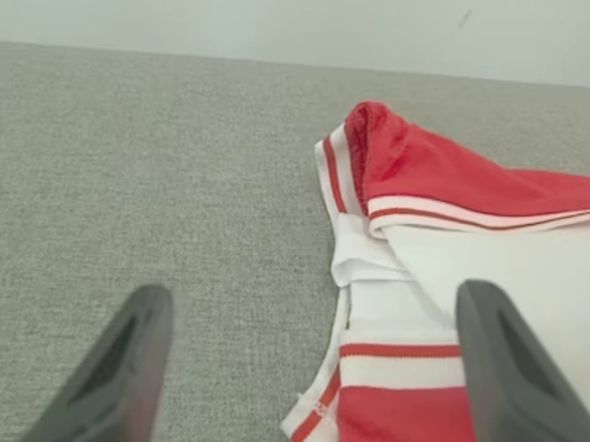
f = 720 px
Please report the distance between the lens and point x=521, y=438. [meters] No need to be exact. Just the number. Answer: 0.08
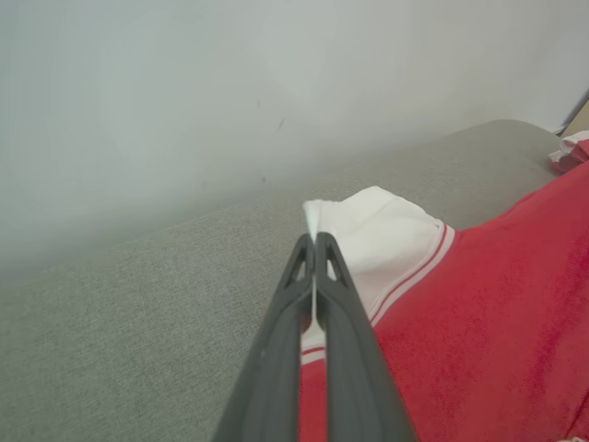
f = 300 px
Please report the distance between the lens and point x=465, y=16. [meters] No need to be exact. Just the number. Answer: 0.48
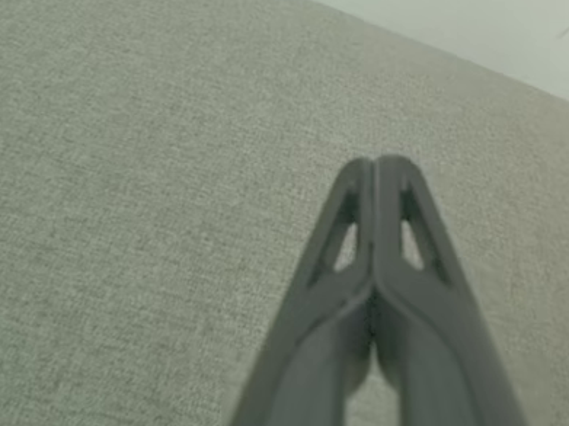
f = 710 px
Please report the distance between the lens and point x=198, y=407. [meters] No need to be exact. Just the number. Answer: 0.22
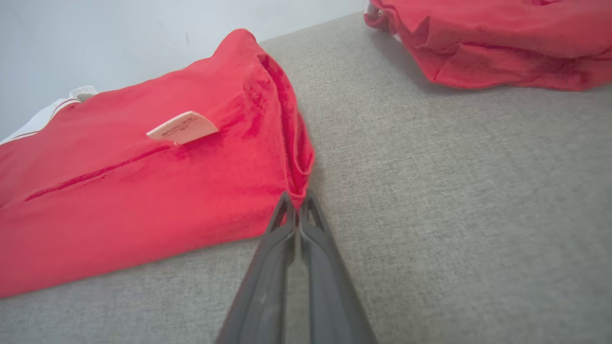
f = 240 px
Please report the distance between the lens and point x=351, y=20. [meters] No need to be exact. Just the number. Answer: 0.27
